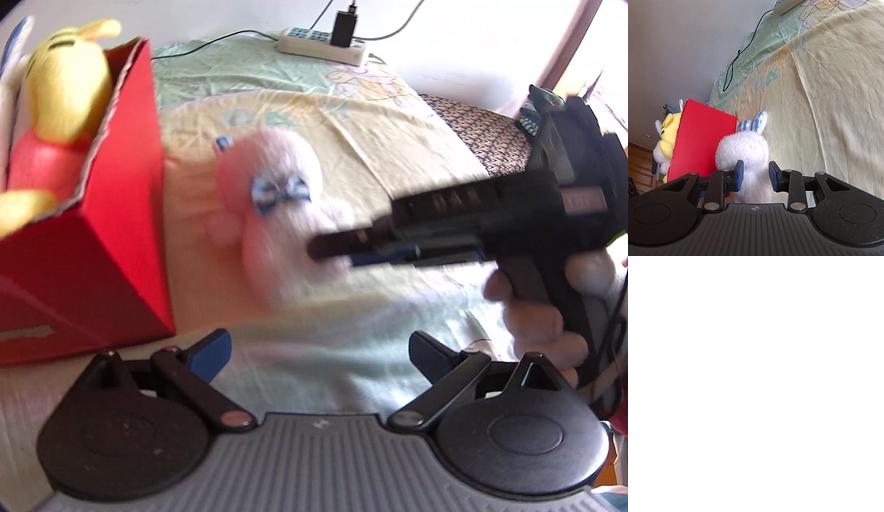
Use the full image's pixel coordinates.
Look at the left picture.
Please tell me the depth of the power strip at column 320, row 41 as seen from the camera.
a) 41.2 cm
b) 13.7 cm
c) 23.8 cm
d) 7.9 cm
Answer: a) 41.2 cm
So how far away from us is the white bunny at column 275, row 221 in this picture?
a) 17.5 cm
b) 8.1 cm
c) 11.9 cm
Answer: a) 17.5 cm
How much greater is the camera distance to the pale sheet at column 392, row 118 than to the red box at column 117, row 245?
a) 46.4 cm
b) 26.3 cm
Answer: b) 26.3 cm
